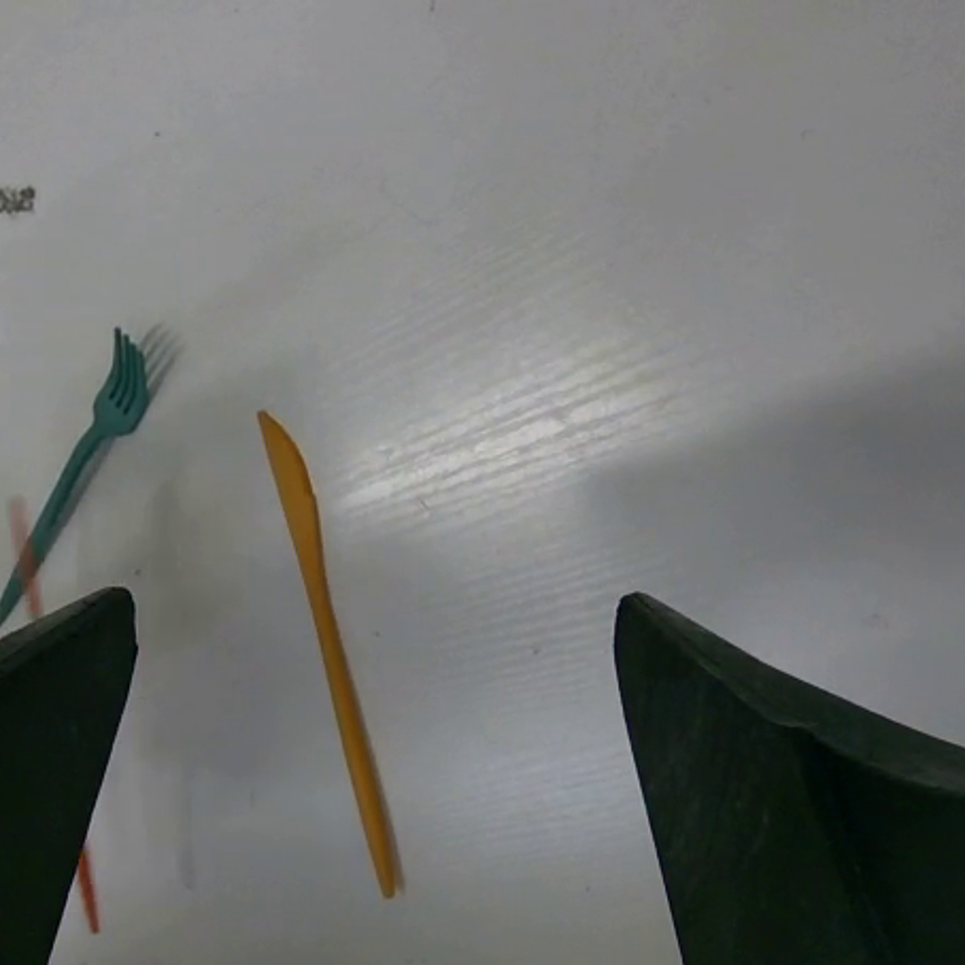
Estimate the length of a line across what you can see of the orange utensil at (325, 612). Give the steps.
Actual size ≈ 18.2 cm
Endpoints: (277, 421), (396, 886)
Apparent size = √((396 − 277)² + (886 − 421)²) = 480 px
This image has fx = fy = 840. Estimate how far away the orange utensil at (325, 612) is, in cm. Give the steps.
Distance from the camera = focal length × actual size / apparent size = 840 × 18.2 / 480 = 31.9 cm
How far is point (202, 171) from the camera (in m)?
0.31
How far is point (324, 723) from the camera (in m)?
0.32
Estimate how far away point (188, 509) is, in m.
0.34
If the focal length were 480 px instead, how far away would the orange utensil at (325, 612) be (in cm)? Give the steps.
Distance from the camera = focal length × actual size / apparent size = 480 × 18.2 / 480 = 18.2 cm
